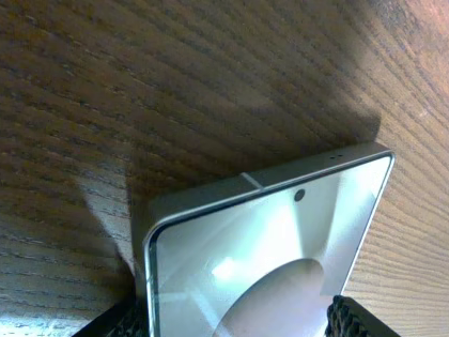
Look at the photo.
Query: Do the fingers need to come up or go down in the wrist cam's view to aim at the phone? Reply in plain English.
Result: Go up.
